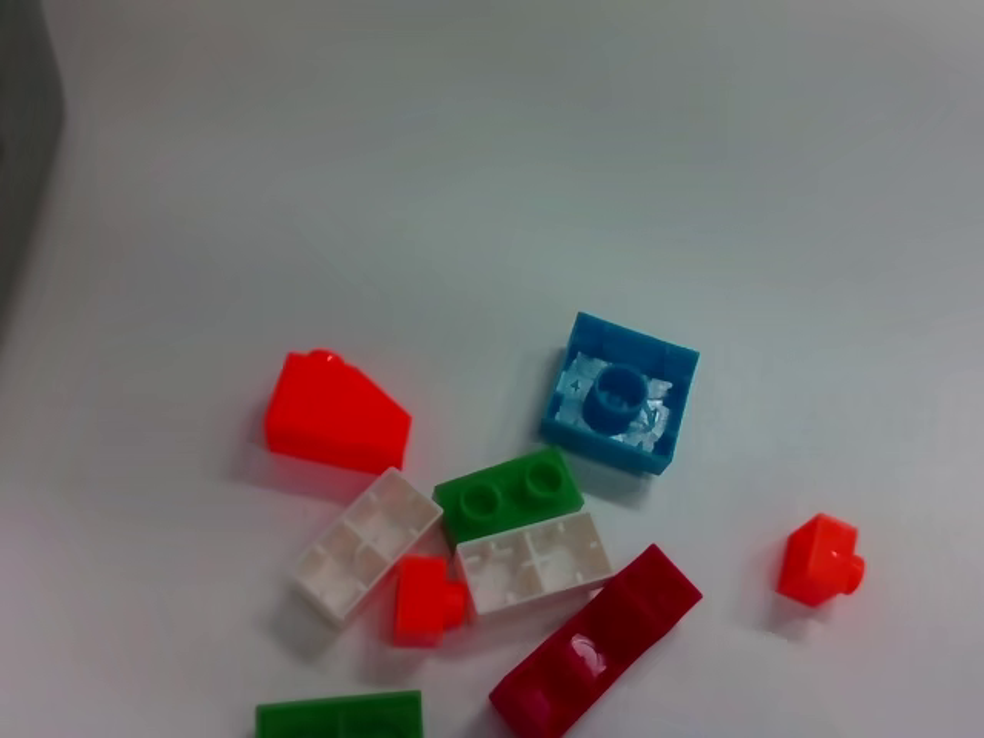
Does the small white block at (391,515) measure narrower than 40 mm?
Yes
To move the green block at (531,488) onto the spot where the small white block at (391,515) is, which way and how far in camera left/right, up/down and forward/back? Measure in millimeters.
30 left, 5 down, 4 back
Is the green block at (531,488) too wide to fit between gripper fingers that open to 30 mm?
No
